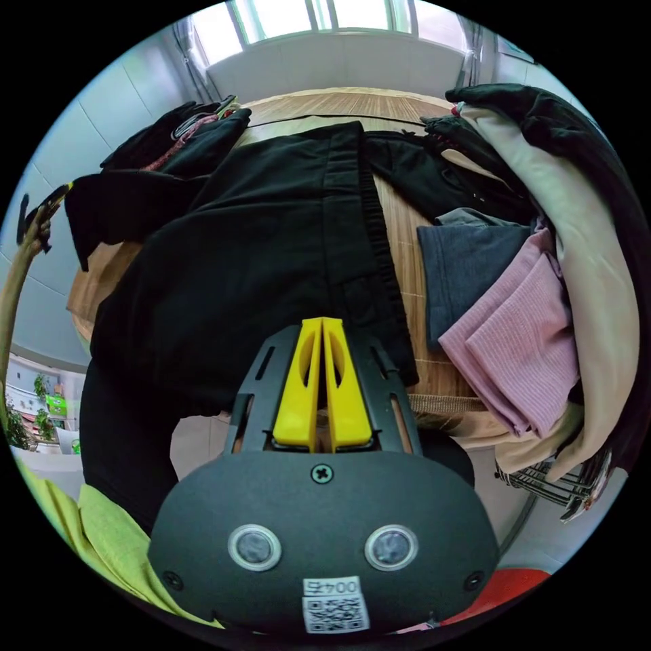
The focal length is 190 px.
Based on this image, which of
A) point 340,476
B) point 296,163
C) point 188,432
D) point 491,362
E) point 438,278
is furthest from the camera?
point 188,432

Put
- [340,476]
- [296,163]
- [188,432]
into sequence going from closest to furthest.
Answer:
[340,476] → [296,163] → [188,432]

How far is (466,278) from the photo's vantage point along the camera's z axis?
0.18 m

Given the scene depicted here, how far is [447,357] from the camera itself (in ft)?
0.59

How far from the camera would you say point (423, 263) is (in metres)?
0.22

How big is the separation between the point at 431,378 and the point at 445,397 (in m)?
0.03

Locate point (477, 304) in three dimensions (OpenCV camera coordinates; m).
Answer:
(0.160, -0.027, 0.162)

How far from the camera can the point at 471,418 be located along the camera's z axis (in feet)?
0.56

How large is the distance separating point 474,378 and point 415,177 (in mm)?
328

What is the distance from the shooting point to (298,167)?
26.2cm

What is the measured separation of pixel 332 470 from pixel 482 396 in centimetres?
18.8

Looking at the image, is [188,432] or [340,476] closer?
[340,476]

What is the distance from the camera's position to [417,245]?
22.7 centimetres

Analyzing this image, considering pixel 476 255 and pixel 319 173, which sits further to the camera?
pixel 319 173

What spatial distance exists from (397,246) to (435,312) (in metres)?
0.10

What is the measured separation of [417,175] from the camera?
24.5cm

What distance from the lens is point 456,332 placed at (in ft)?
0.54

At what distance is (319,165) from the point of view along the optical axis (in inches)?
10.24

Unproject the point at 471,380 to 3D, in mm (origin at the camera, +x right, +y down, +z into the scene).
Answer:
(146, 50, 154)

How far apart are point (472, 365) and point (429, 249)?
0.489ft

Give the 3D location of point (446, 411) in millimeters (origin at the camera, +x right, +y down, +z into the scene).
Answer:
(128, 86, 168)

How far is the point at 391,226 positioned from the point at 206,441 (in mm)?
1186

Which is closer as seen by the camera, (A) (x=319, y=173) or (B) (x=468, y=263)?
(B) (x=468, y=263)
